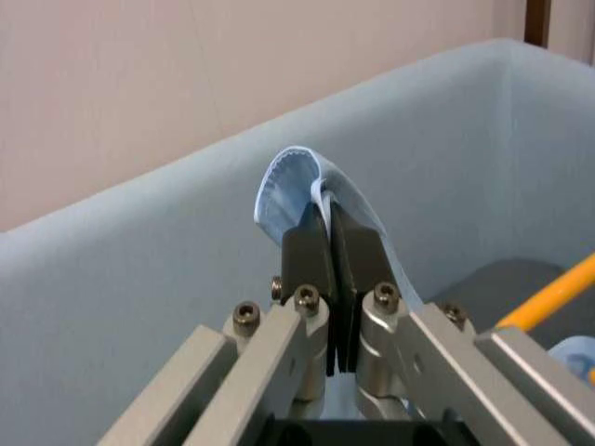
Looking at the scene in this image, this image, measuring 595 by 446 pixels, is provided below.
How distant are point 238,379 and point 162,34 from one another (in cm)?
58.7

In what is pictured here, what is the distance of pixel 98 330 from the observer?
1.564 feet

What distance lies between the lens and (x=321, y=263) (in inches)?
3.94

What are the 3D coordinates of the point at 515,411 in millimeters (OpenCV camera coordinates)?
(40, 25, 54)

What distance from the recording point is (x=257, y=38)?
584 millimetres

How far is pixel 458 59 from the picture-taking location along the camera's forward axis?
1.960 feet

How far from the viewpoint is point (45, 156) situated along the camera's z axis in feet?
1.698

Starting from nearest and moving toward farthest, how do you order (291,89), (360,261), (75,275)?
(360,261) → (75,275) → (291,89)

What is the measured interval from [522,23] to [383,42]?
425 millimetres

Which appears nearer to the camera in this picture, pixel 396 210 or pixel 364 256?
pixel 364 256

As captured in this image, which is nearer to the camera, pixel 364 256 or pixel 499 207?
pixel 364 256

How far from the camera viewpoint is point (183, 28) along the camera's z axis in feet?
1.766

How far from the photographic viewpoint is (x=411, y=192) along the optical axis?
1.999ft

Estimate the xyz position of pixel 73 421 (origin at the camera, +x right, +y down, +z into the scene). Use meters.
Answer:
(-0.368, 0.246, 0.498)

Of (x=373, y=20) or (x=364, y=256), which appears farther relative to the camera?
(x=373, y=20)

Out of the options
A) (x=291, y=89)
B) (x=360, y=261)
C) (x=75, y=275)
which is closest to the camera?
(x=360, y=261)

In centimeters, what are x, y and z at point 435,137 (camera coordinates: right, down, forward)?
(28.3, -13.1, 60.1)

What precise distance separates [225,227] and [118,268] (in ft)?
0.557

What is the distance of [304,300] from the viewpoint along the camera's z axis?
8.7 centimetres

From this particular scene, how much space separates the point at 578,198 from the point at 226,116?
0.693 meters

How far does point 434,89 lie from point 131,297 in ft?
2.012

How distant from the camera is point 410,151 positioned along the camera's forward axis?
59.0 centimetres

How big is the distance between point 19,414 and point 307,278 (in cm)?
61.0
